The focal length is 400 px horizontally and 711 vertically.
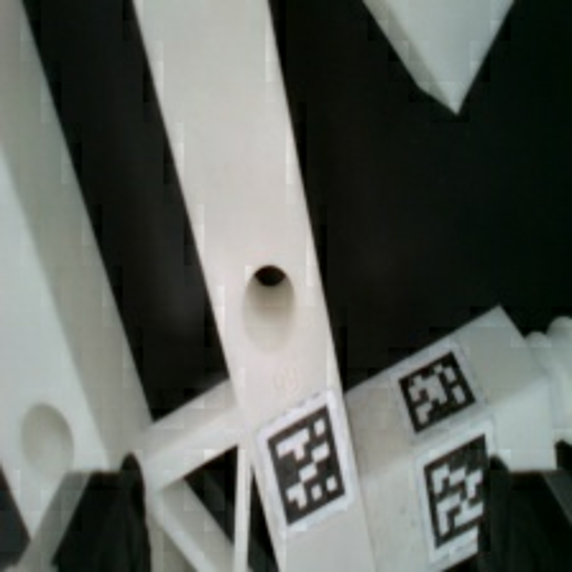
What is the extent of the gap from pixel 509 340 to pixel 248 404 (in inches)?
3.52

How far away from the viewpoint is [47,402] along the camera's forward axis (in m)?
0.12

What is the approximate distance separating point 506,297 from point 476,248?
17 mm

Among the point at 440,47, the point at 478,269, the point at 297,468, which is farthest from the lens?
the point at 478,269

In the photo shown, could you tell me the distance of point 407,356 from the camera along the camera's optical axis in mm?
153

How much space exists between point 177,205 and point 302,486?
0.07 m

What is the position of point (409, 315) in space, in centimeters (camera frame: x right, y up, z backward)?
(4.4, -0.7, -15.0)

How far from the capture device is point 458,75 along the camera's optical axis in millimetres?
101

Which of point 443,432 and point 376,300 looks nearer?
point 443,432

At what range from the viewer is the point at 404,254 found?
0.14m

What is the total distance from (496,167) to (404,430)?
6.0 centimetres

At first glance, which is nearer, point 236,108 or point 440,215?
point 236,108

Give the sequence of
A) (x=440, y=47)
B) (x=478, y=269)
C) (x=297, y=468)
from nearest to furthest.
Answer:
(x=440, y=47) → (x=297, y=468) → (x=478, y=269)

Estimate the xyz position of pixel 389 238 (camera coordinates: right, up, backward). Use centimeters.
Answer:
(3.5, 0.9, -14.3)

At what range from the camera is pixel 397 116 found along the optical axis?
134 millimetres

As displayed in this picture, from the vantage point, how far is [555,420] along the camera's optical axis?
132 mm

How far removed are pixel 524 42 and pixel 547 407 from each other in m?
0.07

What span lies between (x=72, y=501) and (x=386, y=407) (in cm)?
10.1

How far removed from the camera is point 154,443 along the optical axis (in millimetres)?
134

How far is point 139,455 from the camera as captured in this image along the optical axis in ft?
0.44

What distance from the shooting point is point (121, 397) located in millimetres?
135

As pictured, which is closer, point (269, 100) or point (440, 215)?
point (269, 100)

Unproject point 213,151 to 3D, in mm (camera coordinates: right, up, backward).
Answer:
(-20, 19, -103)
